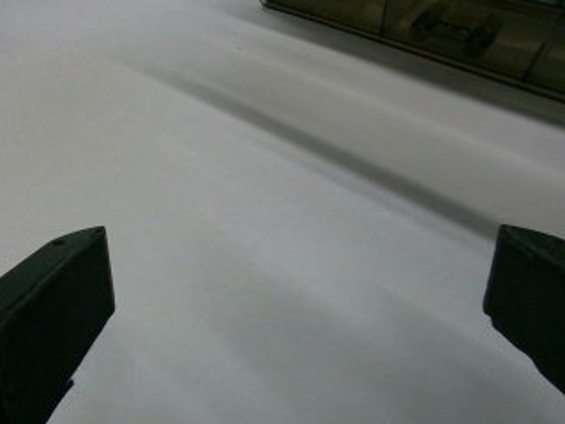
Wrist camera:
I'd like the distance from the camera to the spot at (251,191).

~15.6 centimetres

What distance separates the spot at (166,265) from the camera?

~13.9 centimetres

Compared with the spot at (4,105), is the spot at (410,145) farther from the camera? (yes/no)

No

How far does the camera sit from the spot at (541,295)?

~7.0 centimetres

Quick one: how much further out is the spot at (359,52) than the spot at (391,382)?

~9.2 centimetres

Distance between the spot at (391,382) and the spot at (541,295) please

~5.7 centimetres

